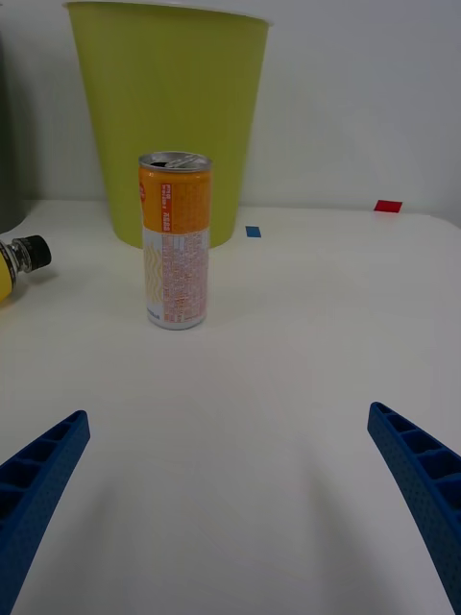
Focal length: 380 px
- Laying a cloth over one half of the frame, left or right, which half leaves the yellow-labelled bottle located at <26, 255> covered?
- left
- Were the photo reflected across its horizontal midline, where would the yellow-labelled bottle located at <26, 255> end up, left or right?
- left
